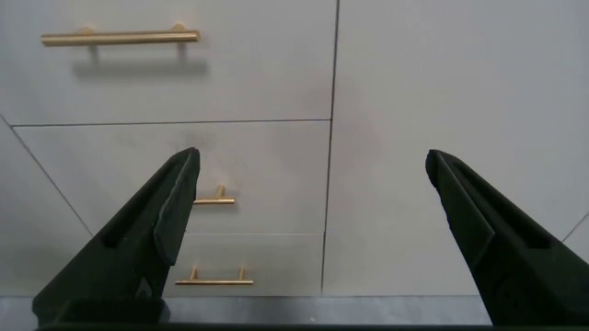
For this photo, is the point at <525, 143> or the point at <276, 16> closer to the camera? -> The point at <276, 16>.
Could you estimate how far the point at <378, 316> is from the camera? -> 72.4 centimetres.
Tell me the distance from the viewpoint to the point at <213, 62>. -> 33.3 centimetres.
Estimate depth: the point at <435, 55>. -> 33.7 centimetres.
Find out if the point at <81, 95> is farther than 20 centimetres from the camera
(yes/no) -> Yes.
If I drew a straight line from the point at <276, 16> to the point at <435, 55>, how long would it be? -> 18.2 centimetres.
